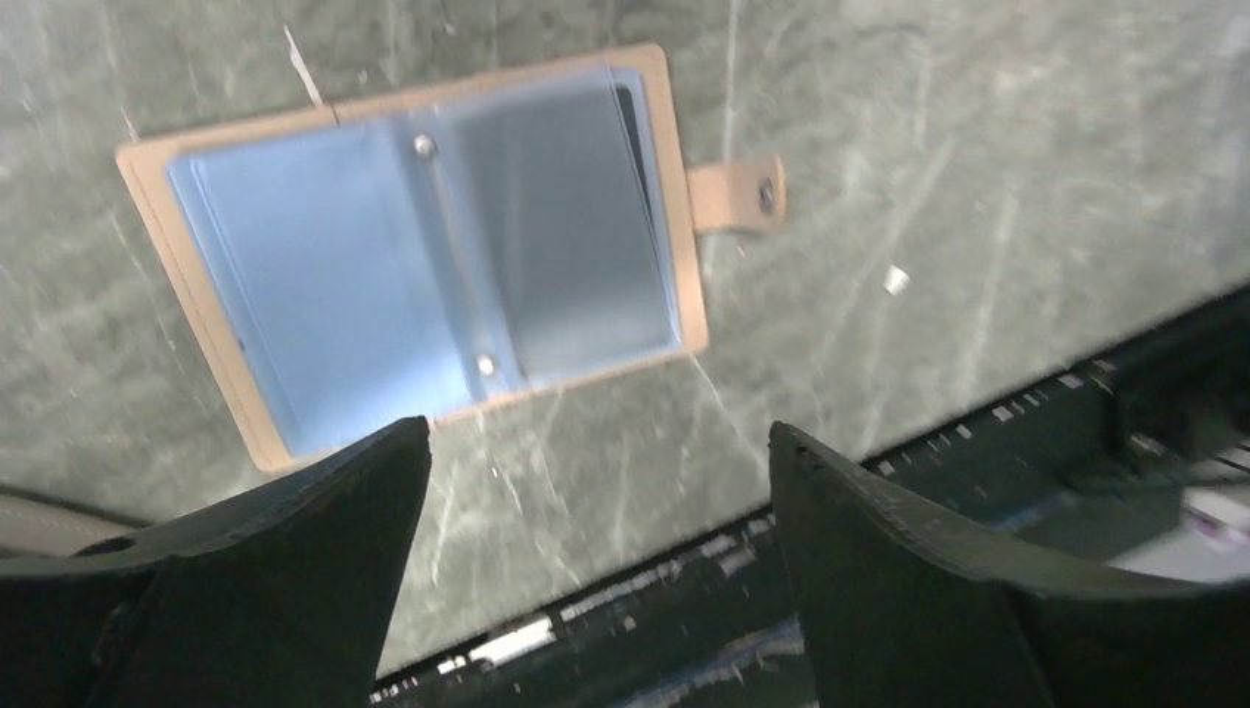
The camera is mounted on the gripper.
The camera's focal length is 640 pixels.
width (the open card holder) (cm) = 10
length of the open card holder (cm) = 16
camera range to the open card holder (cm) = 20
